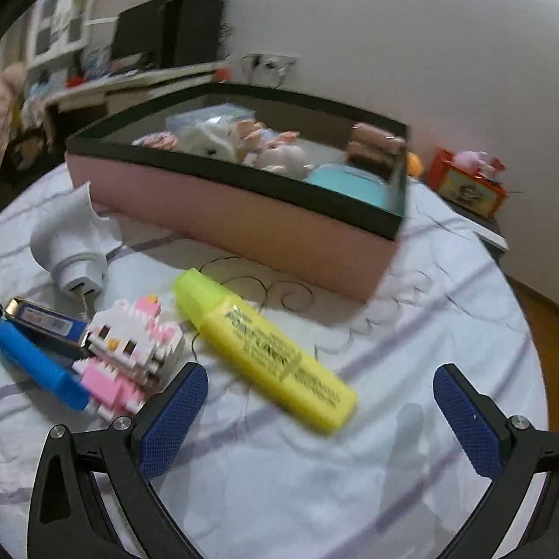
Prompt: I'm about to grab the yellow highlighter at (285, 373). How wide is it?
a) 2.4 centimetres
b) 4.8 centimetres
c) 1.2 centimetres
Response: a

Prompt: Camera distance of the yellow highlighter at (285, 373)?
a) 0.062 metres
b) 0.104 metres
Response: b

